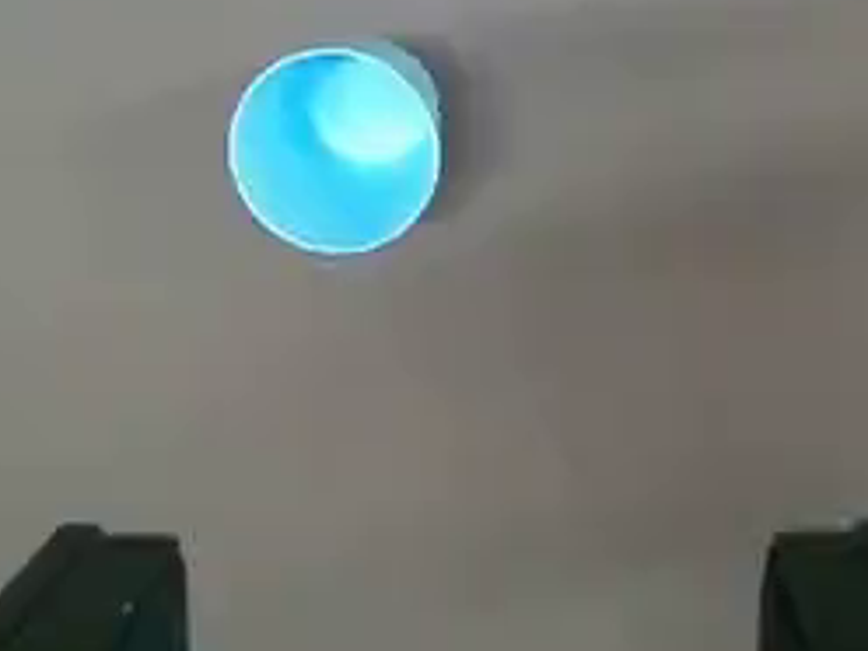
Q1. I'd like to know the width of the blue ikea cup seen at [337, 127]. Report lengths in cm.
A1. Somewhere near 8.7 cm.

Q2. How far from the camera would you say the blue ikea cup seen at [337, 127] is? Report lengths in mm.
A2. Roughly 559 mm.

